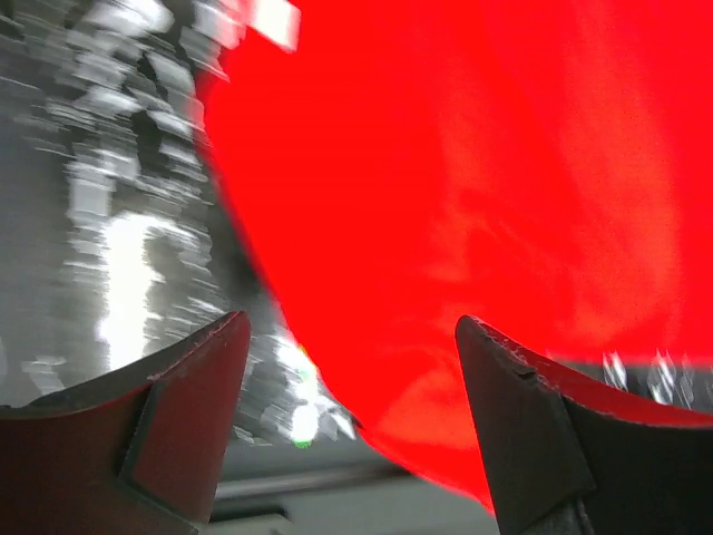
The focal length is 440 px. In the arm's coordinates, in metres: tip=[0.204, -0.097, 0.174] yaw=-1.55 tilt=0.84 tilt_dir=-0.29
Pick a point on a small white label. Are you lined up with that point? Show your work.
Small white label: at (275, 17)
Where the gripper would land if lowered vertically: (280, 281)
Offset right in the image ≈ -0.004 m
Offset up in the image ≈ 0.177 m
Image right, in the arm's axes = (cos(yaw), sin(yaw)) = (cos(-1.55), sin(-1.55)) = (0.021, -1.000)
Image up, in the arm's axes = (-sin(yaw), cos(yaw)) = (1.000, 0.021)
Move = offset right × image right + offset up × image up = -0.004 × (0.021, -1.000) + 0.177 × (1.000, 0.021) = (0.177, 0.008) m
Goal = tip + move = (0.204, -0.097) + (0.177, 0.008) = (0.381, -0.089) m
Distance to move = √(0.177² + 0.008²) = 0.177 m
Lined up (within 0.02 m)? 0.177 ≥ 0.02, so no
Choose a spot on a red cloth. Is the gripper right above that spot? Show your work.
Red cloth: at (498, 162)
Where the gripper would land if lowered vertically: (280, 281)
Offset right in the image ≈ 0.173 m
Offset up in the image ≈ 0.093 m
Image right, in the arm's axes = (cos(yaw), sin(yaw)) = (cos(-1.55), sin(-1.55)) = (0.021, -1.000)
Image up, in the arm's axes = (-sin(yaw), cos(yaw)) = (1.000, 0.021)
Move = offset right × image right + offset up × image up = 0.173 × (0.021, -1.000) + 0.093 × (1.000, 0.021) = (0.097, -0.171) m
Goal = tip + move = (0.204, -0.097) + (0.097, -0.171) = (0.301, -0.268) m
Distance to move = √(0.097² + (-0.171)²) = 0.197 m
Lined up (within 0.02 m)? 0.197 ≥ 0.02, so no
